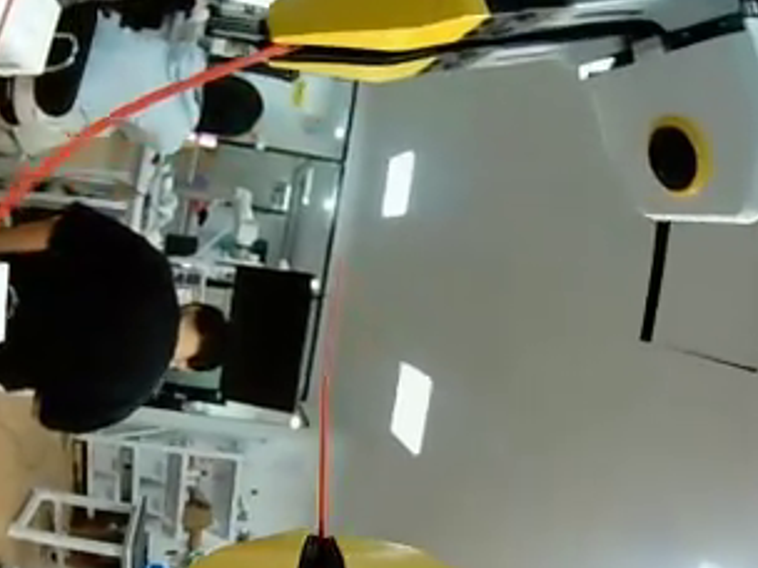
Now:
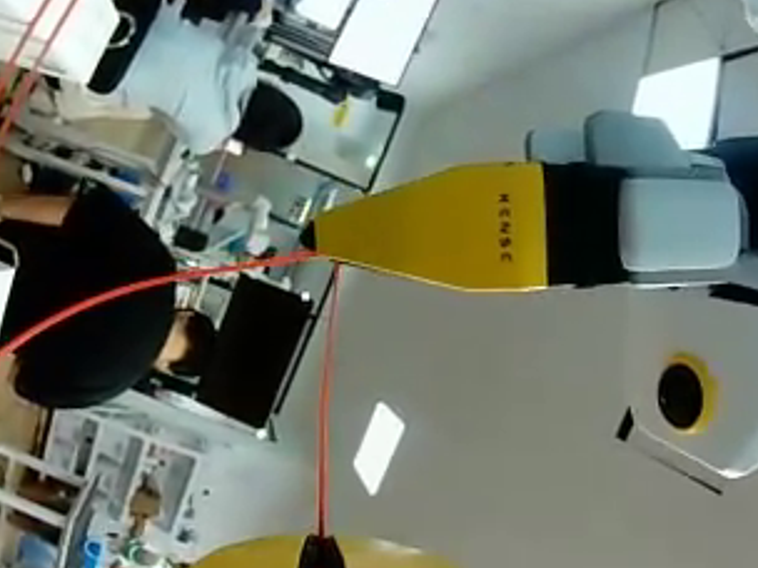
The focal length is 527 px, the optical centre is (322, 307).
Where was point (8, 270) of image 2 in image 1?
[1, 266]
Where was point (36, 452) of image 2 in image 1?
[79, 489]
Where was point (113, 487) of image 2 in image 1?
[162, 507]
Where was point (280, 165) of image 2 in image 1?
[252, 157]
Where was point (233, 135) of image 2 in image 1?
[196, 129]
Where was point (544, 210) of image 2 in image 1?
out of view
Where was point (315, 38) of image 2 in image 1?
[255, 22]
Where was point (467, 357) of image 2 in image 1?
[477, 297]
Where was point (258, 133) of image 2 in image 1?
[220, 120]
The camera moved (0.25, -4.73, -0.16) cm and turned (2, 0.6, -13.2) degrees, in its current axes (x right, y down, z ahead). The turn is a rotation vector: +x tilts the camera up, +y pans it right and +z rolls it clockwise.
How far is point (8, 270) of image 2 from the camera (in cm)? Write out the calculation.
Same point in image 1: (1, 266)
Lens distortion: too large to triangulate
Estimated depth ≈ 34.5 cm
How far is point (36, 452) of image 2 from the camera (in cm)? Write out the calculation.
Same point in image 1: (79, 489)
Lens distortion: too large to triangulate
Estimated depth ≈ 408.9 cm
